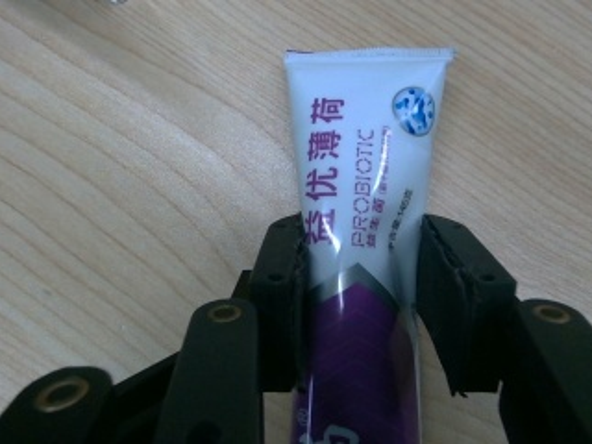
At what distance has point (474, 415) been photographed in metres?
0.10

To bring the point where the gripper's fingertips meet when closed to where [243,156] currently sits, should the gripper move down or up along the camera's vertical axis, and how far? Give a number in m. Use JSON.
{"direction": "up", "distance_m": 0.026}

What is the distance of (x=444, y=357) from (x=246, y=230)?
0.206 ft

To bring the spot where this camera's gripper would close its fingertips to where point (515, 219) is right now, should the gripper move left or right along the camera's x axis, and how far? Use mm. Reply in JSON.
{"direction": "right", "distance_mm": 43}

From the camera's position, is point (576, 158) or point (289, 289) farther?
point (576, 158)

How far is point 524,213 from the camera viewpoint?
4.27 inches

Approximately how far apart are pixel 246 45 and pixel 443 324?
9.8cm

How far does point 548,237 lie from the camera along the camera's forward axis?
10.7 cm

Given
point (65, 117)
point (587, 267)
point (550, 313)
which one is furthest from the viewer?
point (65, 117)

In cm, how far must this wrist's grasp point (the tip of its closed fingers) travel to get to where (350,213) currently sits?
3.2

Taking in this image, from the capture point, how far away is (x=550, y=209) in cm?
10.8

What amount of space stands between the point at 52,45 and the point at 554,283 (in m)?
0.16

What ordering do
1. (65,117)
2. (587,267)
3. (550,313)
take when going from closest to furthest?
(550,313) → (587,267) → (65,117)

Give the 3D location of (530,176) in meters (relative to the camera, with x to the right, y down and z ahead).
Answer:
(0.067, -0.013, 0.110)

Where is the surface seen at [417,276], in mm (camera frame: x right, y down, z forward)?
(27, 12, 87)

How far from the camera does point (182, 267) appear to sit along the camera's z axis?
115mm

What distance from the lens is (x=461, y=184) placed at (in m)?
0.11

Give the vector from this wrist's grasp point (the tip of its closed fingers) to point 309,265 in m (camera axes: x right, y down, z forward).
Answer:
(-0.016, 0.003, -0.028)

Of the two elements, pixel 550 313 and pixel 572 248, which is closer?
pixel 550 313

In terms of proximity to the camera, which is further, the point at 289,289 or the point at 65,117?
the point at 65,117

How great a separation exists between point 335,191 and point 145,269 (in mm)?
64

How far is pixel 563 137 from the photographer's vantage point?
0.362 feet

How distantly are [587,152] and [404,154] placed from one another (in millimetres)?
68

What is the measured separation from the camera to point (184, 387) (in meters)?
0.05

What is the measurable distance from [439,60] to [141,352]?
0.11 m

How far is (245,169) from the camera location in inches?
4.64

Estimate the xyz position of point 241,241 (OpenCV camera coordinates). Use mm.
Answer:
(-15, 5, 115)
